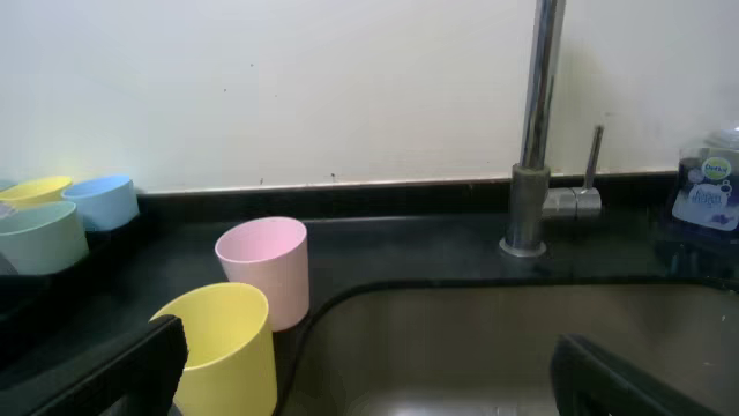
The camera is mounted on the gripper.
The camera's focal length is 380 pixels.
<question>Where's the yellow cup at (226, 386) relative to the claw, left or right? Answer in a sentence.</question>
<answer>With respect to the fingers, the yellow cup at (226, 386) is located on the left.</answer>
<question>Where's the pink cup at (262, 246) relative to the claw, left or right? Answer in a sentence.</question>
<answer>With respect to the fingers, the pink cup at (262, 246) is located on the left.</answer>
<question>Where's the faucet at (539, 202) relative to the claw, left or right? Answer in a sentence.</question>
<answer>With respect to the fingers, the faucet at (539, 202) is located on the right.</answer>
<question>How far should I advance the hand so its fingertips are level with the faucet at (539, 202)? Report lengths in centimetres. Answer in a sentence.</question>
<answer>In the gripper's forward direction, the gap from the tips to the faucet at (539, 202) measures 29 centimetres.</answer>
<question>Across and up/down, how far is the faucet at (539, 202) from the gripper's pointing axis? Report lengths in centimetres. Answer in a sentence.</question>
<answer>The alignment correction needed for the faucet at (539, 202) in the tool frame is 18 centimetres to the right and 10 centimetres down.</answer>
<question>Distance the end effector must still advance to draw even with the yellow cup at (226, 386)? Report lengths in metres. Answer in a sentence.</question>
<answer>The forward offset of the yellow cup at (226, 386) from the gripper's fingertips along the gripper's pointing direction is 0.07 metres.</answer>
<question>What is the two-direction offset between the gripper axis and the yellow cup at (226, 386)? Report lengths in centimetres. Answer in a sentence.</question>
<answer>To center the yellow cup at (226, 386) on the tool axis, the gripper moves 8 centimetres to the left and 11 centimetres down.</answer>
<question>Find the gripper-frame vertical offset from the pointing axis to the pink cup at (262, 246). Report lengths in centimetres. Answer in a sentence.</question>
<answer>The gripper's vertical error to the pink cup at (262, 246), expressed in its own frame, is 12 centimetres down.</answer>
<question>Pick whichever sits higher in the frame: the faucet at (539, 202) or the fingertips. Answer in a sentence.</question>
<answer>In the frame, the faucet at (539, 202) appears higher than the fingertips.</answer>
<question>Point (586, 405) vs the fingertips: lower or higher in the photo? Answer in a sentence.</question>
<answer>In the photo, point (586, 405) appears lower than the fingertips.</answer>
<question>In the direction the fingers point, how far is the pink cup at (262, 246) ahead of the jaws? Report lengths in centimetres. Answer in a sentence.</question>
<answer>The forward offset of the pink cup at (262, 246) from the gripper's fingertips along the gripper's pointing direction is 22 centimetres.</answer>
